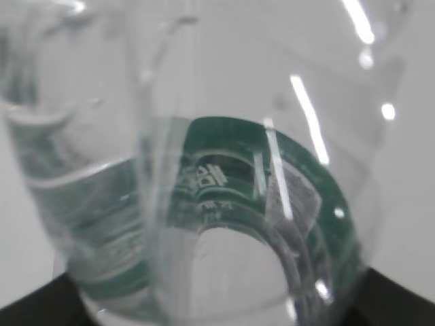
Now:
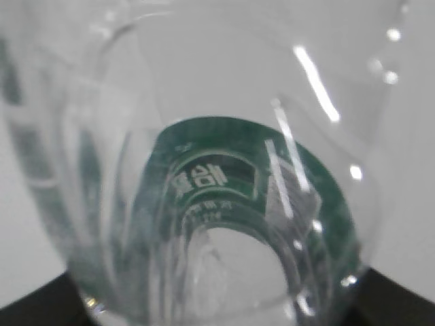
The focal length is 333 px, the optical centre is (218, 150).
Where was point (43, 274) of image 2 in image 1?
[10, 247]
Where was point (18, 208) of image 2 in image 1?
[0, 174]
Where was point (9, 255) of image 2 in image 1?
out of view
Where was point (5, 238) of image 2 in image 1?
out of view
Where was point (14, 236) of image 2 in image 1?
out of view
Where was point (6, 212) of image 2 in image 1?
out of view
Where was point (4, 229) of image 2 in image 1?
out of view
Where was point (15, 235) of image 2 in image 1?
out of view
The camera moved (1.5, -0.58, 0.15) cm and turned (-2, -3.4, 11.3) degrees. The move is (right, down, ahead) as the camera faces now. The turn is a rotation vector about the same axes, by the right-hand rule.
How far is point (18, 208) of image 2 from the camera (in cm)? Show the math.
Match in image 1: (0, 174)
Lens distortion: small
With the camera's turn undone = (0, 174) rotated by (2, 3.4, -11.3) degrees = (35, 200)
Disparity in x = 35 - 18 = 17 px
Pixels from centre = 35 - 218 = -183 px
Depth = (focal length * move right - pixels from centre * move ahead) / disparity = (333 * 1.5 - (-183) * 0.15) / 17 = (499.5 - (-27.45)) / 17 = 526.95 / 17 = 31.0 cm
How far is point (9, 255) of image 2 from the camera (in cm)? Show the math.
Match in image 1: out of view, so can't triangulate
Depth by eye ≈ 27.8 cm
